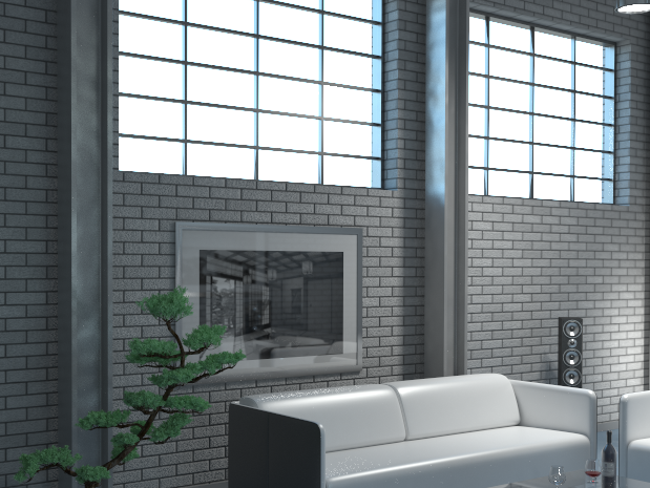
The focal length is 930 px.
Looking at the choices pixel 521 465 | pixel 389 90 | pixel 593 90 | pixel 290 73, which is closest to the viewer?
pixel 521 465

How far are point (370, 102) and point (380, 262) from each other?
47.4 inches

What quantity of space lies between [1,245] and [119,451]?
137 centimetres

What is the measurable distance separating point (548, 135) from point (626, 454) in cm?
328

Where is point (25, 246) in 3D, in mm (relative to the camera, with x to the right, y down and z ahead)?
(-1665, 11, 5127)

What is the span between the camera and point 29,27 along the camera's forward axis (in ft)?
17.0

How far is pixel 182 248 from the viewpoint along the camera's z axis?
571 cm

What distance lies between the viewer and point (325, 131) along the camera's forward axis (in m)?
6.68

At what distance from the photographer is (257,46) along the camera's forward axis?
20.7 ft

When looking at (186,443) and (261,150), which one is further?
(261,150)

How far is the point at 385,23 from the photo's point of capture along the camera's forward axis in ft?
22.8

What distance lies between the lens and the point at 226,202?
593cm

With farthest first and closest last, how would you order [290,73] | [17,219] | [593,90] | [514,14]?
[593,90] → [514,14] → [290,73] → [17,219]

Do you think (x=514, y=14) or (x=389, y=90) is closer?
(x=389, y=90)

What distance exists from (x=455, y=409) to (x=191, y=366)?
232 cm

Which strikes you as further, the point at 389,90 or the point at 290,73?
the point at 389,90

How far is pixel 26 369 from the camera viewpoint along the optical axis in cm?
511

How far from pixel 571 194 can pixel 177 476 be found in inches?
177

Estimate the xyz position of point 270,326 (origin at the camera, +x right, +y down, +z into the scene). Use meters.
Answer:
(-0.36, 0.55, 6.10)

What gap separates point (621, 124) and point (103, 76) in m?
5.23

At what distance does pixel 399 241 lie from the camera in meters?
6.83

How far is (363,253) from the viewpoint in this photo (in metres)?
6.62

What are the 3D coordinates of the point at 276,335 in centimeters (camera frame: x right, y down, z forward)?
(-32, 60, 613)
